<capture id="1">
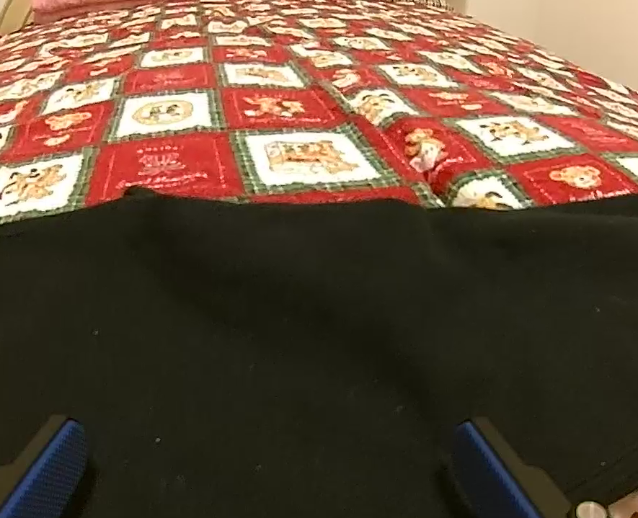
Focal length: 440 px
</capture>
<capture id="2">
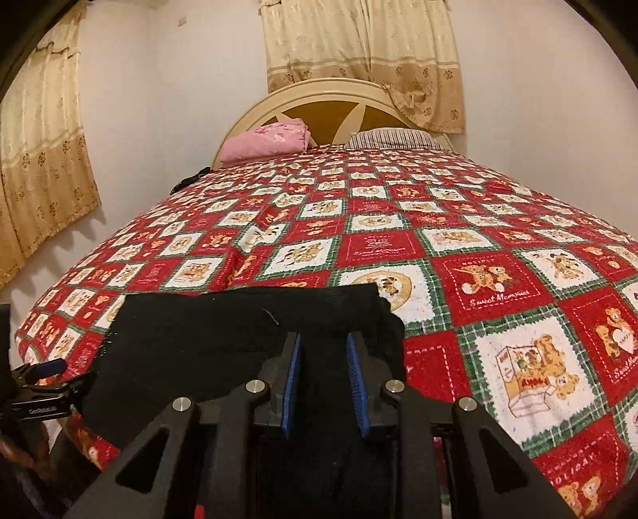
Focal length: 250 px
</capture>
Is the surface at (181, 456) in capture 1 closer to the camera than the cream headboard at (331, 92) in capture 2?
Yes.
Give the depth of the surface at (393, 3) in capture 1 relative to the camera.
131.9 cm.
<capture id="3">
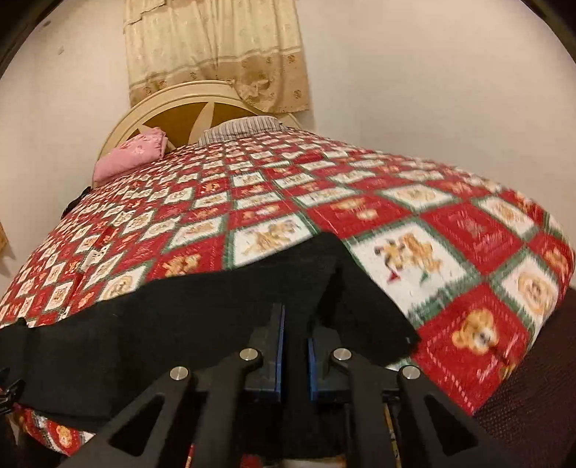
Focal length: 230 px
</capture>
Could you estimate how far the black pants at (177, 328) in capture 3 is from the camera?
13.2 cm.
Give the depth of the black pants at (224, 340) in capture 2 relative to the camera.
15.4 cm.
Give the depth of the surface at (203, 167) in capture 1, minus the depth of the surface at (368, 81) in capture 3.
-128.1 cm.
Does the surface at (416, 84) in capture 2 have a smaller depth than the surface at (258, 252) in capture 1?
No.
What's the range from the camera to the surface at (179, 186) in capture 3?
64.0 cm.
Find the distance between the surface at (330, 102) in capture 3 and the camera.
182.0 cm.
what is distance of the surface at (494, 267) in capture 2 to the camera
17.8 cm.
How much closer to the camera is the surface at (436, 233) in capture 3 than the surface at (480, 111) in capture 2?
115.0 cm.
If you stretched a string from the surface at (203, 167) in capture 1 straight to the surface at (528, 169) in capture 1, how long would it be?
21.1 cm.
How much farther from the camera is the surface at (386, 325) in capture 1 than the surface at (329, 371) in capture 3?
7.8 cm.
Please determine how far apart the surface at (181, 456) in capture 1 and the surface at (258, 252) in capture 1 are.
7.8 cm.
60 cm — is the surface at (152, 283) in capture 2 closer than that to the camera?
Yes.
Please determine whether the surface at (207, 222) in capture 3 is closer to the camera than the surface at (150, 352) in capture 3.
No.
